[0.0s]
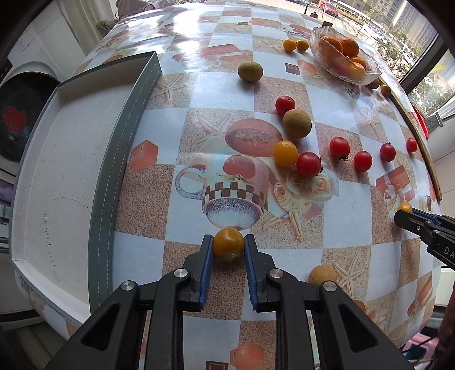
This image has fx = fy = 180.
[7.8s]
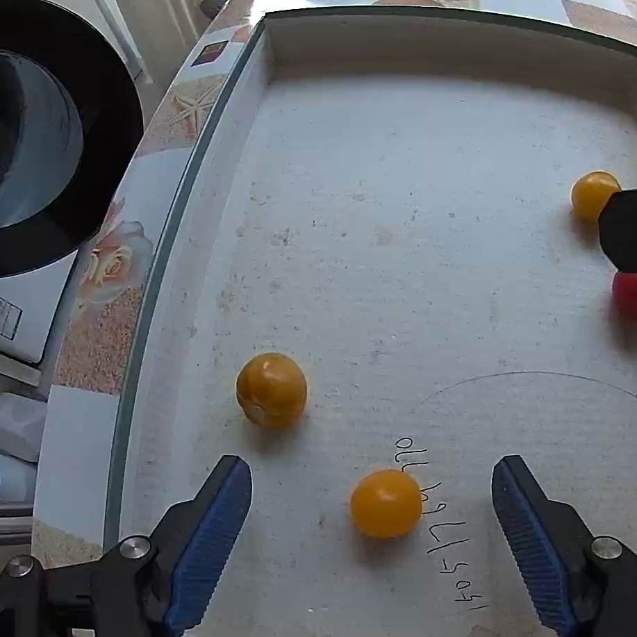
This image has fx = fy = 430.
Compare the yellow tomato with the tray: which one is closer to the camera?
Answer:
the yellow tomato
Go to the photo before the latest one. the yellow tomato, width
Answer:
about 0.021 m
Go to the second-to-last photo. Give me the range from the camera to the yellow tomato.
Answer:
about 0.110 m
